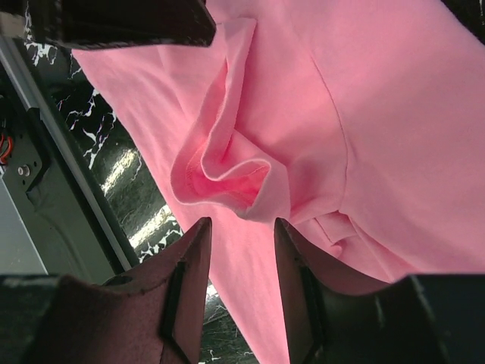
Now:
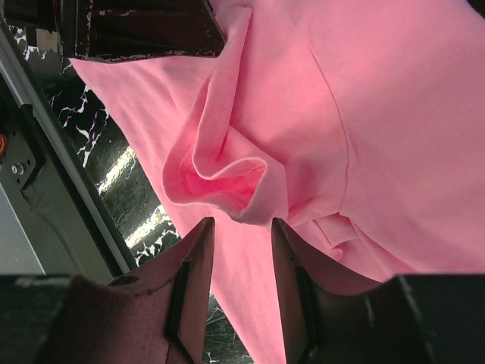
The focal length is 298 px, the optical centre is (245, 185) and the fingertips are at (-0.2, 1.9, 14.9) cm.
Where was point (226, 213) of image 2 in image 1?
[231, 211]
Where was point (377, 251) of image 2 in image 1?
[375, 247]
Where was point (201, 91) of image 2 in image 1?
[206, 96]
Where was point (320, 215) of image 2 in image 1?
[320, 213]
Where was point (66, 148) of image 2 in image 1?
[72, 151]
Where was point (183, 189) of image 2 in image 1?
[189, 190]
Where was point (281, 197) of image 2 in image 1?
[284, 196]
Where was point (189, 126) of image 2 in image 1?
[195, 129]
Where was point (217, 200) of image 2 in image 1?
[223, 199]
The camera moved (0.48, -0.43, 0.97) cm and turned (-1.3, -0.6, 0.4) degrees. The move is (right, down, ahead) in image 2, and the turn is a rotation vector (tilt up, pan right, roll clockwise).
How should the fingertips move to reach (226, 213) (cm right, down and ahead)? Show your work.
Match in image 1: (231, 211)
Lens distortion: small, but the shift is too small to rely on once the turn is undone
Depth by eye ≈ 14.7 cm
Right of the camera = (x - centre x) * depth / focal length = (226 - 245) * 14.7 / 298 = -0.9 cm
Down from the camera = (y - centre y) * depth / focal length = (213 - 185) * 14.7 / 298 = 1.4 cm
Offset = (right, down, depth) - fingertips = (-0.9, 1.4, 14.7) - (-0.2, 1.9, 14.9) = (-0.7, -0.5, -0.2) cm
Between the fingers? yes
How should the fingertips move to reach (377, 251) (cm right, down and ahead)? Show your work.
Match in image 1: (375, 247)
Lens distortion: small
With the camera's turn undone = (375, 247) rotated by (1.3, 0.6, -0.4) degrees = (379, 239)
Disparity in y = 239 - 251 = -12 px
Pixels from centre = 239 - 185 = 54 px
Depth = (focal length * move down - pixels from centre * move ahead) / disparity = (298 * (-0.43) - 54 * 0.97) / (-12) = (-128.14 - 52.38) / (-12) = -180.52 / (-12) = 15.0 cm
Right of the camera = (x - centre x) * depth / focal length = (377 - 245) * 15.0 / 298 = 6.6 cm
Down from the camera = (y - centre y) * depth / focal length = (251 - 185) * 15.0 / 298 = 3.3 cm
Offset = (right, down, depth) - fingertips = (6.6, 3.3, 15.0) - (-0.2, 1.9, 14.9) = (6.8, 1.4, 0.1) cm
Between the fingers? no
